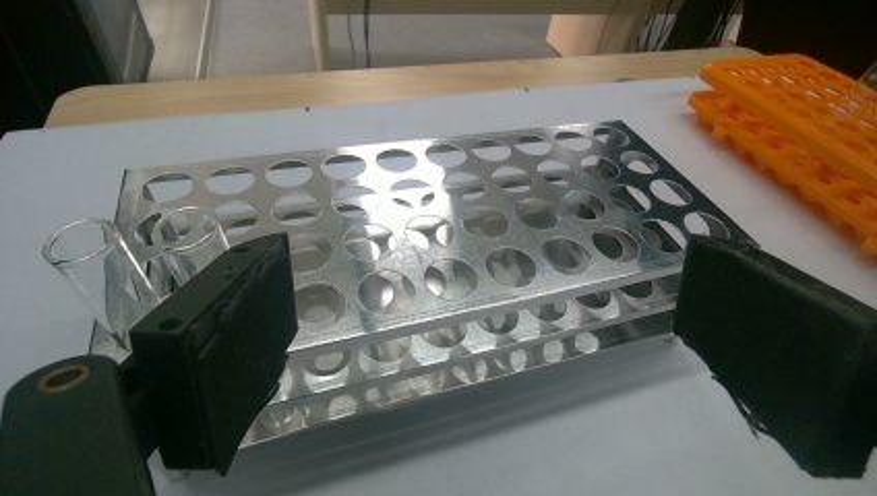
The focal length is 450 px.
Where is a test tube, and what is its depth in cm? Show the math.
Location: (191, 240)
Opposite edges: (161, 257), (220, 223)
Apparent size = sqrt((220 - 161)^2 + (257 - 223)^2) = 68 px
Real size ≈ 2.3 cm
Depth = focal length * real size / apparent size = 450 * 2.3 / 68 = 15.2 cm
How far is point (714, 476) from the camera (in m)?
0.19
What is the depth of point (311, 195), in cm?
18.0
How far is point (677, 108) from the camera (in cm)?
42.0
